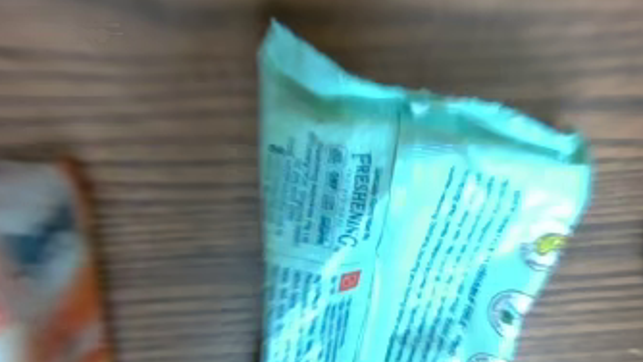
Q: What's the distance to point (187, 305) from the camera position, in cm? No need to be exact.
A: 18 cm
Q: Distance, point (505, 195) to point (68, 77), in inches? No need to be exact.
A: 4 in
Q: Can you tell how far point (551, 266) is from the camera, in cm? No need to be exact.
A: 17 cm
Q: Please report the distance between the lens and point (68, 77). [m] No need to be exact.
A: 0.16 m
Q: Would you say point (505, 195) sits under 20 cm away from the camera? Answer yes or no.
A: yes
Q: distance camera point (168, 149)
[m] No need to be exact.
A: 0.16 m
